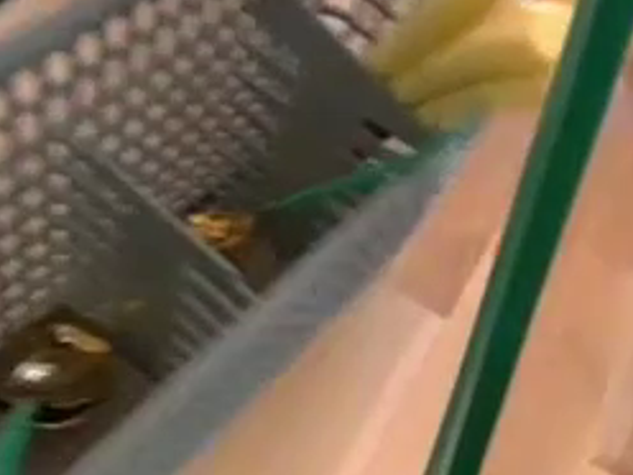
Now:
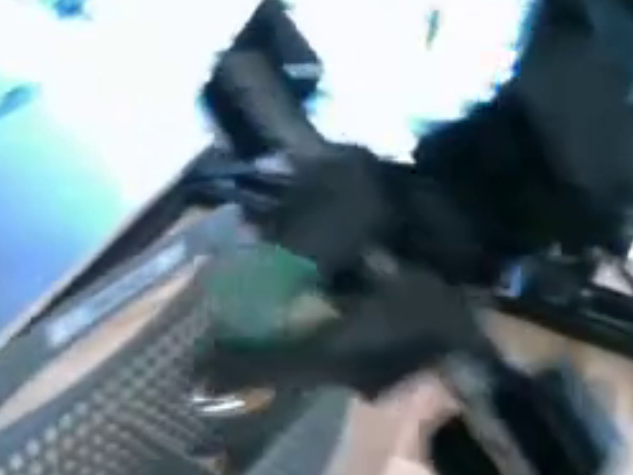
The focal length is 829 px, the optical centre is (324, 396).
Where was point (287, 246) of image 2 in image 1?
moved
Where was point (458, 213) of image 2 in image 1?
moved
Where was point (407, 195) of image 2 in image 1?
moved
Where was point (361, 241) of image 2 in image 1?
out of view
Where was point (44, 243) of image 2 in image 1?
out of view
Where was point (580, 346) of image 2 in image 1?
out of view
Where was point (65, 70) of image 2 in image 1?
out of view
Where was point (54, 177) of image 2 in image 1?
out of view
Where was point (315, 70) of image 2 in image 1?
out of view
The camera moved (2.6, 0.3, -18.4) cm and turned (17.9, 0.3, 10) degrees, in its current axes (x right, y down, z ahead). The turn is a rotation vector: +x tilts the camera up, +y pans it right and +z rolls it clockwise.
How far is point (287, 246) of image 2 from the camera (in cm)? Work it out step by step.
Same point in image 1: it moved, so can't triangulate
Depth ≈ 23.6 cm
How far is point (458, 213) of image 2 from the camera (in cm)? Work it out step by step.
Same point in image 1: it moved, so can't triangulate
Depth ≈ 25.1 cm
